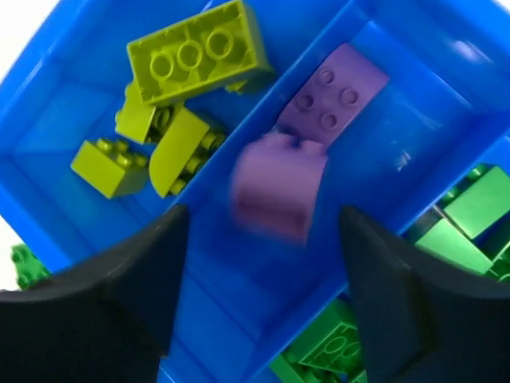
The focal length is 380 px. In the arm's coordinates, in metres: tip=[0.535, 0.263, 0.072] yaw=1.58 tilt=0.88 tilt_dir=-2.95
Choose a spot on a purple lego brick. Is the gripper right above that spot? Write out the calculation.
Purple lego brick: pixel (347, 81)
Where the gripper would land: (273, 206)
Gap right in the picture ≈ 0.033 m
Gap up in the picture ≈ 0.061 m
Picture right, in the arm's axes = (cos(yaw), sin(yaw)) = (cos(1.58), sin(1.58)) = (-0.009, 1.000)
Picture up, in the arm's axes = (-sin(yaw), cos(yaw)) = (-1.000, -0.009)
Move = gap right × picture right + gap up × picture up = 0.033 × (-0.009, 1.000) + 0.061 × (-1.000, -0.009) = (-0.061, 0.032) m
New position = tip + move = (0.535, 0.263) + (-0.061, 0.032) = (0.474, 0.295) m
Length of the move = √((-0.061)² + 0.032²) = 0.069 m
Lined up (within 0.02 m)? 0.069 ≥ 0.02, so no
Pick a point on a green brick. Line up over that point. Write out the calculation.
Green brick: pixel (211, 51)
Where the gripper would land: (273, 206)
Gap right in the picture ≈ -0.028 m
Gap up in the picture ≈ 0.070 m
Picture right, in the arm's axes = (cos(yaw), sin(yaw)) = (cos(1.58), sin(1.58)) = (-0.009, 1.000)
Picture up, in the arm's axes = (-sin(yaw), cos(yaw)) = (-1.000, -0.009)
Move = gap right × picture right + gap up × picture up = -0.028 × (-0.009, 1.000) + 0.070 × (-1.000, -0.009) = (-0.070, -0.029) m
New position = tip + move = (0.535, 0.263) + (-0.070, -0.029) = (0.465, 0.234) m
Length of the move = √((-0.070)² + (-0.029)²) = 0.076 m
Lined up already (within 0.02 m)? 0.076 ≥ 0.02, so no
